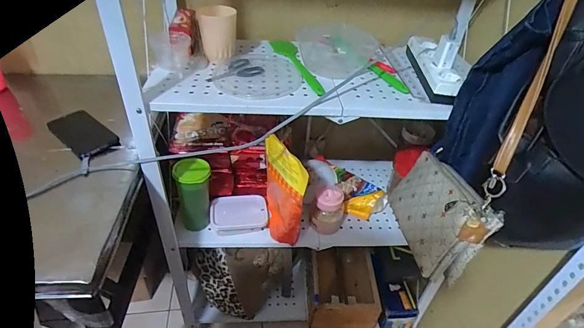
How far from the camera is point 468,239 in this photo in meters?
0.494

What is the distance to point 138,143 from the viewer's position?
610 millimetres

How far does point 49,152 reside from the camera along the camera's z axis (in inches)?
25.44

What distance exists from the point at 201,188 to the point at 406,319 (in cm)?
69.3

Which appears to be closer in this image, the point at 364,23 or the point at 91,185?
the point at 91,185

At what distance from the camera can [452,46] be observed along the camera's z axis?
0.622m

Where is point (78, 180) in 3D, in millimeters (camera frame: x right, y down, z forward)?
(-362, 28, 588)

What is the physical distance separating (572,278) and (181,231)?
0.776 metres

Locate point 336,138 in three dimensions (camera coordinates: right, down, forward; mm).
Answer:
(135, -77, 1049)

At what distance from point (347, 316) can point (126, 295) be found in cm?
57.3

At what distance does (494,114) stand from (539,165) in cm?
12.5

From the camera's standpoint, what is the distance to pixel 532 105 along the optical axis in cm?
45.1

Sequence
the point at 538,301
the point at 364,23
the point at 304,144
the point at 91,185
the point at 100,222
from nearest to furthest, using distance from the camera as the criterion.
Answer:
the point at 100,222 < the point at 91,185 < the point at 538,301 < the point at 364,23 < the point at 304,144

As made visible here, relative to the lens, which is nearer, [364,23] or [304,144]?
[364,23]

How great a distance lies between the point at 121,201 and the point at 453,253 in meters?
0.516

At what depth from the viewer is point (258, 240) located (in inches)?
32.20

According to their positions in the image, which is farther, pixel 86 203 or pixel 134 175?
pixel 134 175

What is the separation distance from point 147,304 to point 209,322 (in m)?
0.293

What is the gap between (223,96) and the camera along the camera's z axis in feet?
1.988

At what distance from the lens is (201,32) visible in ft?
2.386

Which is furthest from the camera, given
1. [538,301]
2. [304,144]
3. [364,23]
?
[304,144]

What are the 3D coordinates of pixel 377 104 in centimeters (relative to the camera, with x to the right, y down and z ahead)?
(15.5, -10.8, 62.8)

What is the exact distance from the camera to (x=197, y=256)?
0.915 m
